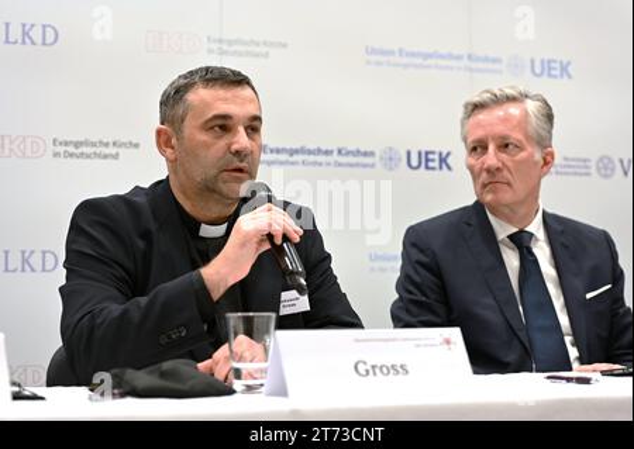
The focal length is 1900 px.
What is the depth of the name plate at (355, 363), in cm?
256.1
